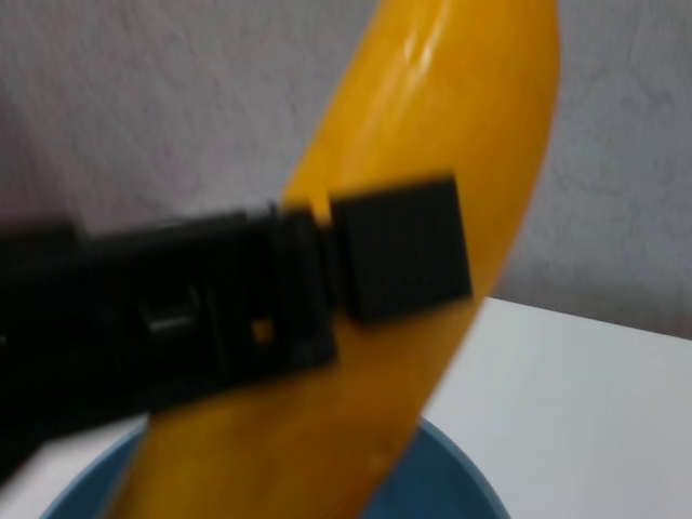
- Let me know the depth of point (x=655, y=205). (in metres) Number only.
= 0.491
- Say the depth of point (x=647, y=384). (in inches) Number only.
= 17.8
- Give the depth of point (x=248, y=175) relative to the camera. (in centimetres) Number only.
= 74.3
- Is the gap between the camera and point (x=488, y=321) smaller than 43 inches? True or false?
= true
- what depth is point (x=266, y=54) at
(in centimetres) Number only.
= 64.7
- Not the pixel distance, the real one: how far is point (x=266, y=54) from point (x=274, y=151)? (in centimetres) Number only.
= 10.2
